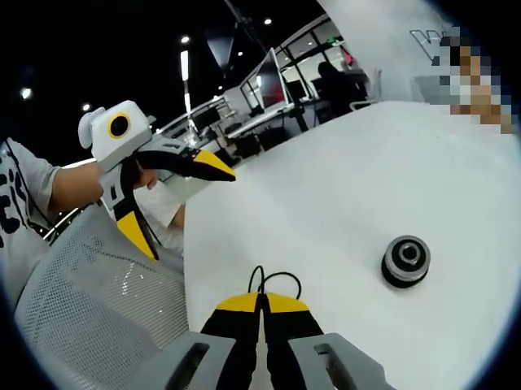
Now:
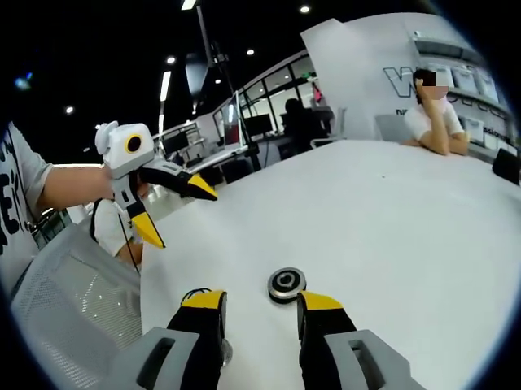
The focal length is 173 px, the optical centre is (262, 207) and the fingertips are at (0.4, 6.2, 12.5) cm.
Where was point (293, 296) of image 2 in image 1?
[420, 275]
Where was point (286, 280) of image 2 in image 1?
[411, 254]
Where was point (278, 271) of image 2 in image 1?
[396, 241]
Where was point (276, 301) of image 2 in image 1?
[393, 285]
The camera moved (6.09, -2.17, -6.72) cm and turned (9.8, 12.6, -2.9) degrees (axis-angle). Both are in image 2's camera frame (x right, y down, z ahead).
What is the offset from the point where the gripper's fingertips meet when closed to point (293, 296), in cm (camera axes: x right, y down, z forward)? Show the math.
Match in image 1: (420, 275)
Lens distortion: too large to triangulate
Estimated depth ≈ 15.6 cm
Right of the camera ≈ 3.2 cm
Down from the camera ≈ 9.0 cm
From the fingertips = (right, down, depth) - fingertips = (3.2, 9.0, 15.6) - (0.4, 6.2, 12.5) = (2.8, 2.8, 3.1) cm
If I closed now, would that point be between the fingertips? no
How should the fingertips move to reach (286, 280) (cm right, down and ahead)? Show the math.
Match in image 1: (411, 254)
Lens distortion: too large to triangulate
Estimated depth ≈ 17.1 cm
Right of the camera ≈ 2.6 cm
Down from the camera ≈ 7.8 cm
From the fingertips = (right, down, depth) - fingertips = (2.6, 7.8, 17.1) - (0.4, 6.2, 12.5) = (2.2, 1.6, 4.6) cm
If I closed now, would that point be between the fingertips? no
